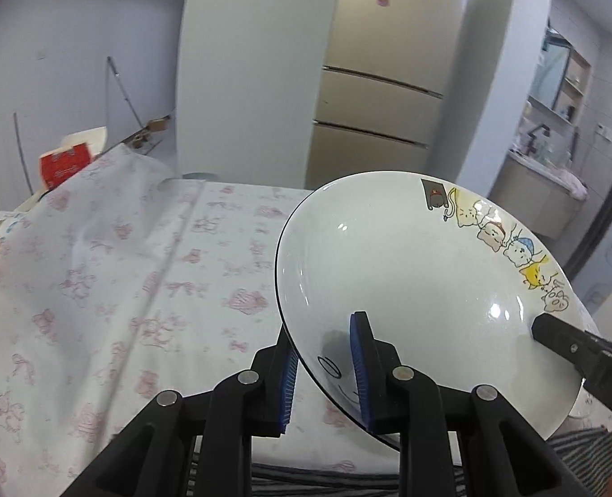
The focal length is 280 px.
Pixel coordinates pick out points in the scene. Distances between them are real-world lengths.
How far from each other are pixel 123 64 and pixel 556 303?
3413 mm

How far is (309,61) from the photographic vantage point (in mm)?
1325

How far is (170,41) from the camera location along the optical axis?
7.936 ft

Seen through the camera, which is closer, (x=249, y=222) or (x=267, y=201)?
(x=249, y=222)

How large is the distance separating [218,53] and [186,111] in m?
0.444

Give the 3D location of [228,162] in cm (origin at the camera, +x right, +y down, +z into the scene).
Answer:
(-53.7, -58.7, 177.9)

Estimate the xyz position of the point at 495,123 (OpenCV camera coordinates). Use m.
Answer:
(0.928, -0.630, 1.026)

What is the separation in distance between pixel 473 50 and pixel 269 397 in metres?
1.759

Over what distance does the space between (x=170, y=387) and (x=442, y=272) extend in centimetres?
26.1

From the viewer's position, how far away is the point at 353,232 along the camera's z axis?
0.580 feet

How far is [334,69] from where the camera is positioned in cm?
93.5

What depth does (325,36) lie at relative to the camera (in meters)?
1.216

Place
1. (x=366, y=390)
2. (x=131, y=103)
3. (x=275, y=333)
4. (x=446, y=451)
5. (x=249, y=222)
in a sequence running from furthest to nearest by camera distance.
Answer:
(x=131, y=103) > (x=249, y=222) > (x=275, y=333) > (x=366, y=390) > (x=446, y=451)

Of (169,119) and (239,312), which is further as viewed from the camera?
(169,119)

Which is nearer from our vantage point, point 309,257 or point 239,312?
point 309,257

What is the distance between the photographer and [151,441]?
51 millimetres

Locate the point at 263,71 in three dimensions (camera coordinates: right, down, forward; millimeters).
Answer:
(-266, -1043, 1376)

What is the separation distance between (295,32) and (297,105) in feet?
1.529

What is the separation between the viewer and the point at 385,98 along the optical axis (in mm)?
988

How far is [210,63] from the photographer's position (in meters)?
1.335

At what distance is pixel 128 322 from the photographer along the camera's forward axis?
0.253 m

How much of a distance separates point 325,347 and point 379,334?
0.039 meters

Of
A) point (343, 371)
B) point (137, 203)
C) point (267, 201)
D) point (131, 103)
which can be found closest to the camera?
point (343, 371)
